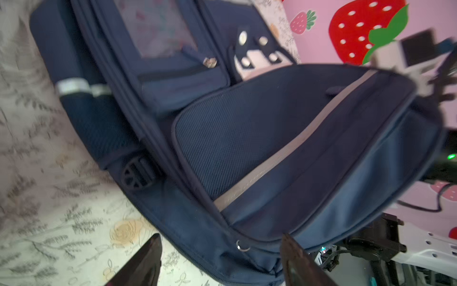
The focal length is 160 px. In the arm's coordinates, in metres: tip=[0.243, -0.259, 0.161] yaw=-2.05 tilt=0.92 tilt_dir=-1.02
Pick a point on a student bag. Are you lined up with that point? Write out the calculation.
Student bag: pixel (246, 129)
Spot straight below the gripper: (157, 220)
Gap right in the picture ≈ 0.056 m
Gap up in the picture ≈ 0.091 m
Picture right, in the arm's axes = (cos(yaw), sin(yaw)) = (cos(-2.05), sin(-2.05)) = (-0.461, -0.887)
Picture up, in the arm's axes = (-sin(yaw), cos(yaw)) = (0.887, -0.461)
Move = gap right × picture right + gap up × picture up = 0.056 × (-0.461, -0.887) + 0.091 × (0.887, -0.461) = (0.055, -0.092) m
Goal = tip + move = (0.243, -0.259) + (0.055, -0.092) = (0.298, -0.351) m
Length of the move = √(0.055² + (-0.092)²) = 0.107 m
Lined up (within 0.02 m)? 0.107 ≥ 0.02, so no
